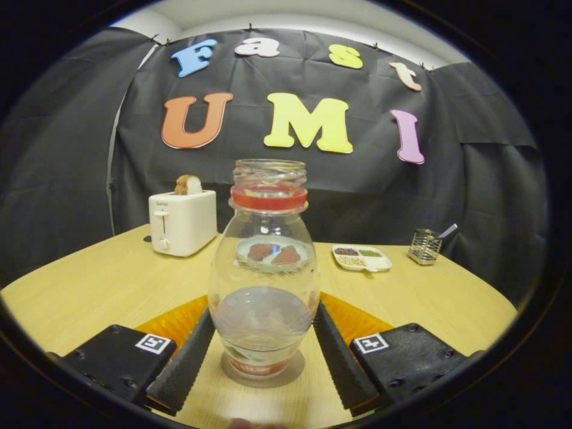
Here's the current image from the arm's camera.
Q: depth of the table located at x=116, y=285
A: roughly 22.1 cm
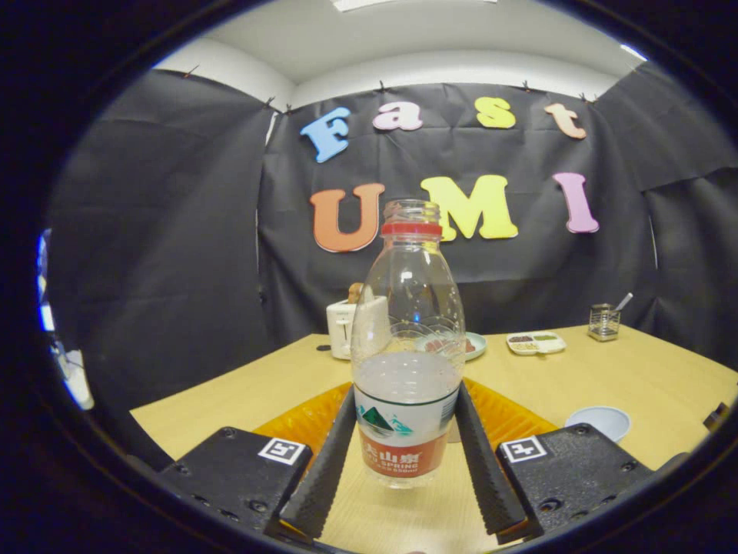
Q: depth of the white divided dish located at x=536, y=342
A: roughly 54.0 cm
